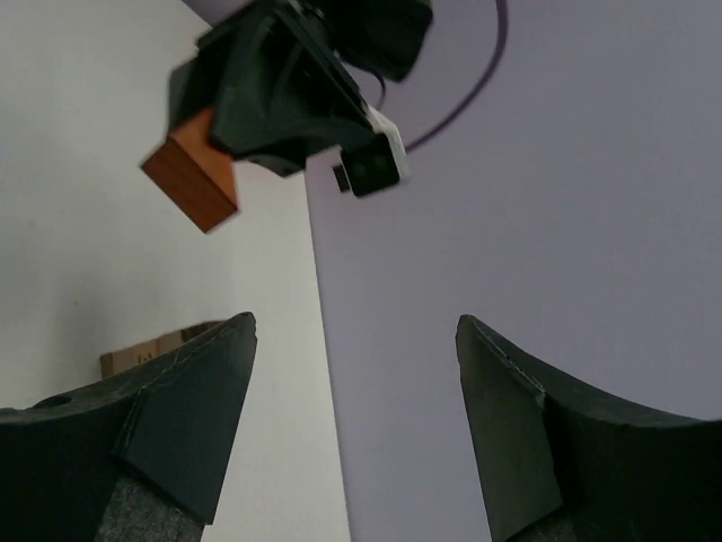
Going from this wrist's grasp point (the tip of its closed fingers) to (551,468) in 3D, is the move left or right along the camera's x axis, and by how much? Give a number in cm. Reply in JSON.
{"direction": "right", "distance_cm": 3.4}

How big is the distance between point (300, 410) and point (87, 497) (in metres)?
0.60

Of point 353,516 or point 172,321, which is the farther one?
point 353,516

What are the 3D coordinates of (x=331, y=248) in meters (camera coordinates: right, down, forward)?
(-0.070, -0.035, 0.791)

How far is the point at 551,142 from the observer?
0.64m

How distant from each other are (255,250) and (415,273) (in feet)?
0.81

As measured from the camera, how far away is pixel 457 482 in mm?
613

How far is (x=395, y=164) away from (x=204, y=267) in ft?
1.10

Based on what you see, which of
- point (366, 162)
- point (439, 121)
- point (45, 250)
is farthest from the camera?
point (439, 121)

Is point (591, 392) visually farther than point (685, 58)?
No

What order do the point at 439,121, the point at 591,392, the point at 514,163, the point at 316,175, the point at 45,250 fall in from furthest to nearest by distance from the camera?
1. the point at 316,175
2. the point at 439,121
3. the point at 514,163
4. the point at 45,250
5. the point at 591,392

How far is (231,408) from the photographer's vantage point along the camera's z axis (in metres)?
0.12

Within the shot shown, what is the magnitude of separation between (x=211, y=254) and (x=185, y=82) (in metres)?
0.37

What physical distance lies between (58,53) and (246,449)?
0.48m

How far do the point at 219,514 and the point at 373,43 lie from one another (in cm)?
47.6

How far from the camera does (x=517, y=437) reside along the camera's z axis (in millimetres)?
85

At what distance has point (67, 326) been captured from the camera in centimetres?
38.8

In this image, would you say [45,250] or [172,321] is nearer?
[45,250]

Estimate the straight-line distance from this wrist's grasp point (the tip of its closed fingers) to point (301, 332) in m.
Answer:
0.56

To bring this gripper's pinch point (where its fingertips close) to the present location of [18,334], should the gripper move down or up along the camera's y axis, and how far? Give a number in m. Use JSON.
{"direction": "down", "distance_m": 0.035}

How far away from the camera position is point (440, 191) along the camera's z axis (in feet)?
2.33

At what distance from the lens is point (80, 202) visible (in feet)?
1.43

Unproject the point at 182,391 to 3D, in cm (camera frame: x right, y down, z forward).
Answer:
(-4.0, 2.6, 9.4)

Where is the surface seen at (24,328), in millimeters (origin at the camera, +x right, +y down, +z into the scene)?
(-283, 48, 359)

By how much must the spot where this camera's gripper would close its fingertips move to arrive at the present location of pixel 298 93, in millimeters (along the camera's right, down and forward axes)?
(-36, -119, 105)

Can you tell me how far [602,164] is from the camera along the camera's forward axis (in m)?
0.60

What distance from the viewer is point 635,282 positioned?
0.55 m
